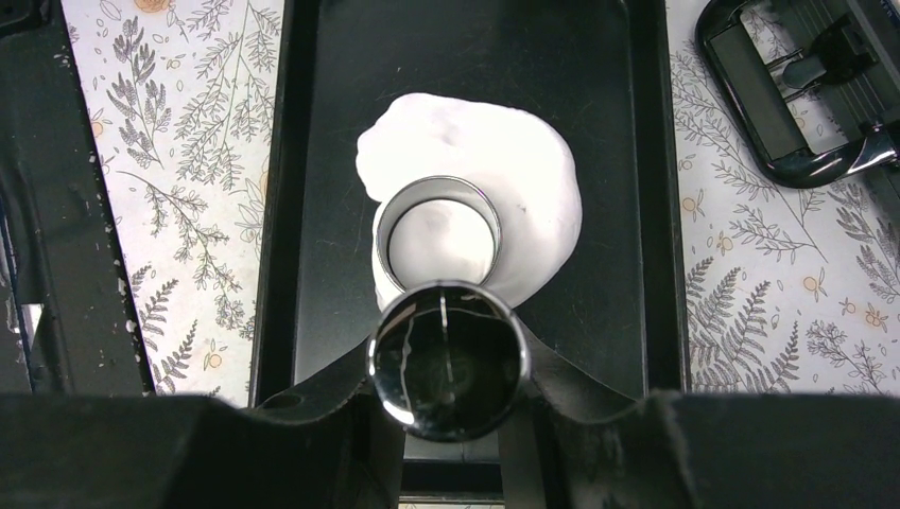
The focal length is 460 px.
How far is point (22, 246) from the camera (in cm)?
28.4
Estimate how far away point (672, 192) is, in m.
0.268
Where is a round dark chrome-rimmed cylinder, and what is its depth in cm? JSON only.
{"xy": [448, 357], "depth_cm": 8.1}
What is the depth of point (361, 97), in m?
0.302
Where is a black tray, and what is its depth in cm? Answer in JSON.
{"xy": [560, 58], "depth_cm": 30.8}
